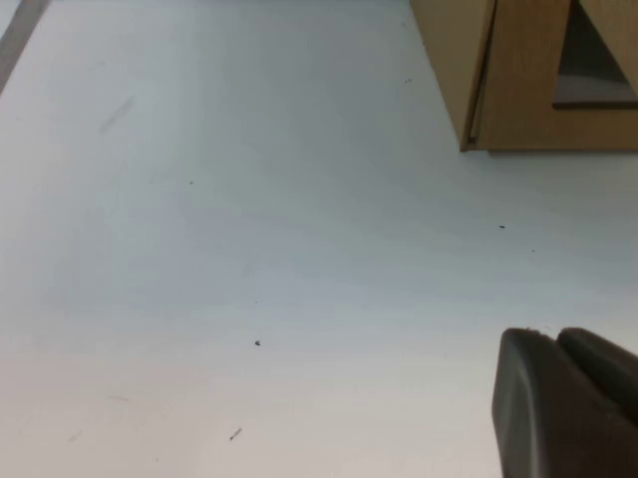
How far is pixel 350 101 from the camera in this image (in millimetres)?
498

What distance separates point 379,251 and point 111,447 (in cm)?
17.5

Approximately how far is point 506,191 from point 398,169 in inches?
2.86

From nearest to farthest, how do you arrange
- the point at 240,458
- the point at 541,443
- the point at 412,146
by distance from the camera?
the point at 541,443, the point at 240,458, the point at 412,146

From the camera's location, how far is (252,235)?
1.170 ft

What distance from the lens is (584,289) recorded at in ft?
1.063

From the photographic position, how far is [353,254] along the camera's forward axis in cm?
34.4

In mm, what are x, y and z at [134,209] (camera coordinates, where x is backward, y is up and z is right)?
(-373, 23, -110)

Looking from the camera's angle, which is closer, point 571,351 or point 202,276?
point 571,351

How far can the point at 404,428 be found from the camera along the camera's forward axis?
0.256m

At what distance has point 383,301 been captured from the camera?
31.4 cm

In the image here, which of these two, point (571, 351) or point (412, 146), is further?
point (412, 146)

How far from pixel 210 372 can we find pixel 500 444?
0.599 ft

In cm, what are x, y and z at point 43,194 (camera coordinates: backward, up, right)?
(-38.0, 3.3, -16.8)

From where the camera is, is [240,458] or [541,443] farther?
[240,458]

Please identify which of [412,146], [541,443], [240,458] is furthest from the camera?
[412,146]

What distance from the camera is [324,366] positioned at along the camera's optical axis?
27.9cm

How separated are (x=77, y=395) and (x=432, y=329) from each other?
16.7 centimetres

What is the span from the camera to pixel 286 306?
31.1 cm

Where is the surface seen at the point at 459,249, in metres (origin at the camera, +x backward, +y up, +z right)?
(-0.348, -0.001, 0.084)

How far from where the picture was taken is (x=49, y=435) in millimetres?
251

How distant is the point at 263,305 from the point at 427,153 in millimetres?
189

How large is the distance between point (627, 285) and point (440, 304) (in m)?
0.104
